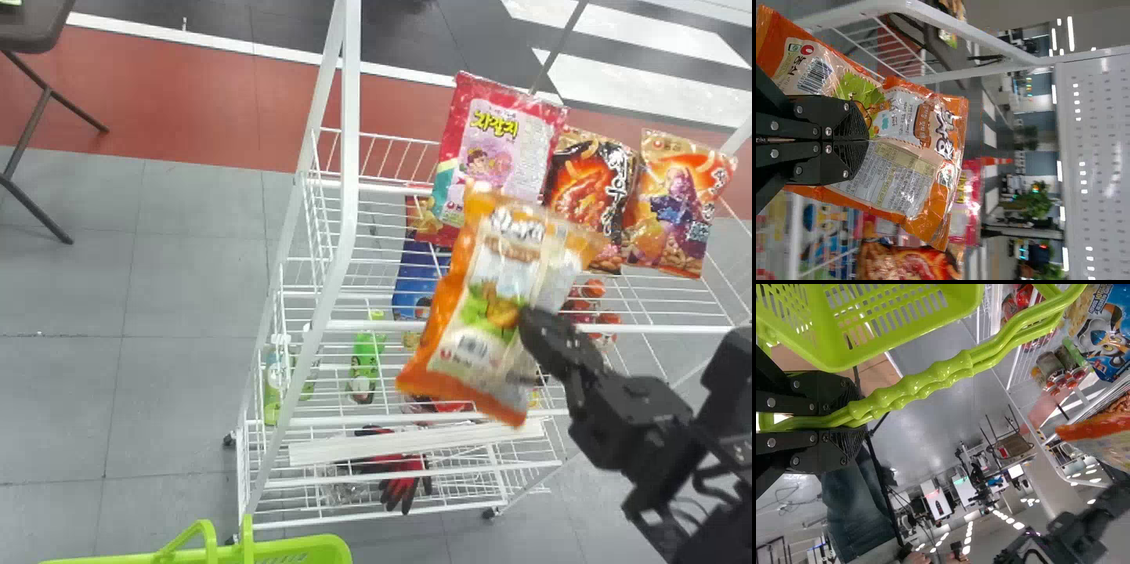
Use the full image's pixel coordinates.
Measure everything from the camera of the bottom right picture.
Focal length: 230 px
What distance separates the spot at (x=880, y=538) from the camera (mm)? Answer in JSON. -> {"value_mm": 1045}
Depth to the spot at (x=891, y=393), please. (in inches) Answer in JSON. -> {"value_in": 5.8}
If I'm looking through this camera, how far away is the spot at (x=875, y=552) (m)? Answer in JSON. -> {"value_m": 0.999}
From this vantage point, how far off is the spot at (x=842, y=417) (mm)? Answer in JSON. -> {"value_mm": 152}
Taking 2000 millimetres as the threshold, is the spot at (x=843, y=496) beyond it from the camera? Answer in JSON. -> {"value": false}
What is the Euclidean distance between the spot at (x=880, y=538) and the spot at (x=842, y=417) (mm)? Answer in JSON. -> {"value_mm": 1066}
